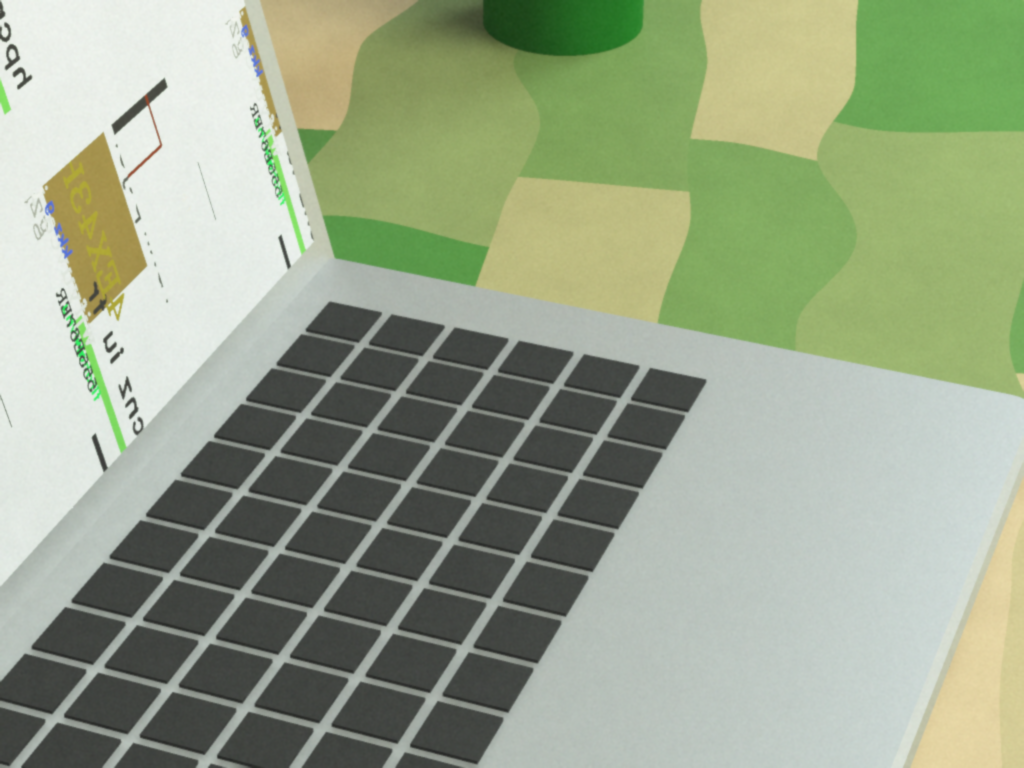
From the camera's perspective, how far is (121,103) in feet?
2.209

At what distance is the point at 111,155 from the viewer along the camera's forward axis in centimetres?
66.9

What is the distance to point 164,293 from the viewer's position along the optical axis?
690 mm

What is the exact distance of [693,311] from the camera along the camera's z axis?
0.771 metres

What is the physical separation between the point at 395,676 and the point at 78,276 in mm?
131

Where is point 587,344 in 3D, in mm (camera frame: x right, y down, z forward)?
(21, -11, 732)

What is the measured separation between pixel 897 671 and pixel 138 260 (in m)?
0.219

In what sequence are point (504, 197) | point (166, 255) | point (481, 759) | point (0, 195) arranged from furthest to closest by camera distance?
point (504, 197) → point (166, 255) → point (0, 195) → point (481, 759)

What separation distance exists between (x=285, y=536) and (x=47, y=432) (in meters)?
0.063

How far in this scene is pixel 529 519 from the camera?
2.167 ft

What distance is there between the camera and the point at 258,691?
0.604 metres

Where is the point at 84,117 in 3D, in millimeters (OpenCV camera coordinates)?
(-106, -66, 658)

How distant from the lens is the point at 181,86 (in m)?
0.699

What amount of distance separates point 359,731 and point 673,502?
0.385 ft

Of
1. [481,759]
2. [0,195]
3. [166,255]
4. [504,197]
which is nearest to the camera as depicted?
[481,759]

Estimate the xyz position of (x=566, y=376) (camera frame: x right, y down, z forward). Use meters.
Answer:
(0.015, -0.002, 0.718)

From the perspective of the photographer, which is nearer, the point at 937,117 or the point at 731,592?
the point at 731,592

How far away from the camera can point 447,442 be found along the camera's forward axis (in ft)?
2.261

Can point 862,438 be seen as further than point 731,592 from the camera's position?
Yes

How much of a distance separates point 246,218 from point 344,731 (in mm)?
186

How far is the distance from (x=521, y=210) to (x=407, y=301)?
83 mm

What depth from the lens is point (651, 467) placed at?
2.232ft

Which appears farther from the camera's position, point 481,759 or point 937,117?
point 937,117
